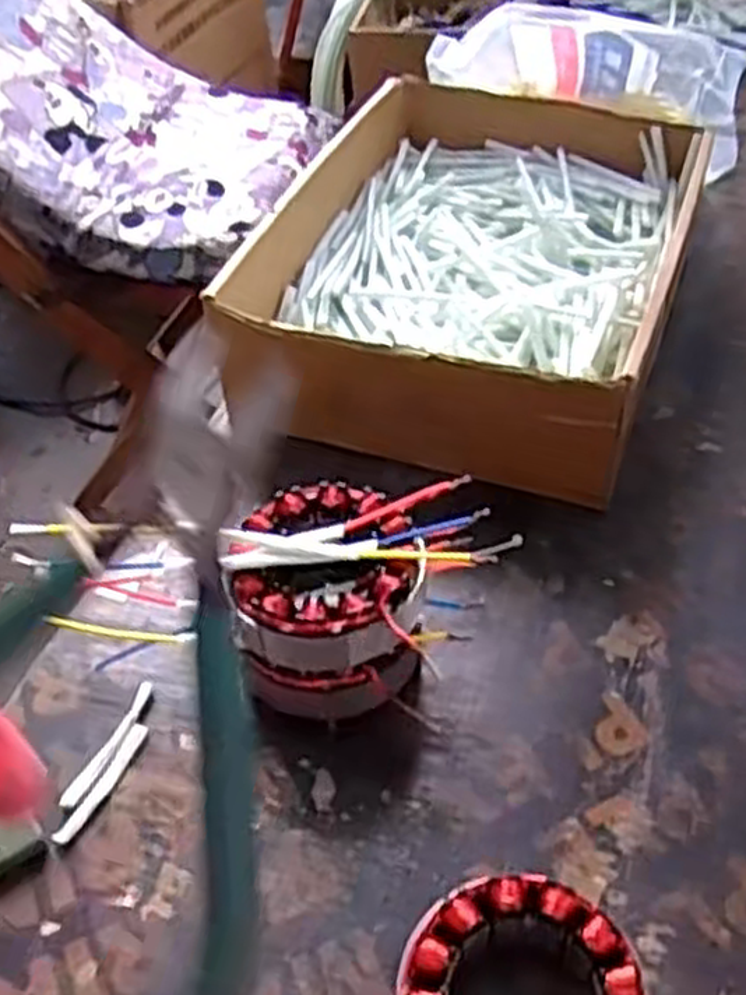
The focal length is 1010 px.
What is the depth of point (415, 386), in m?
0.619
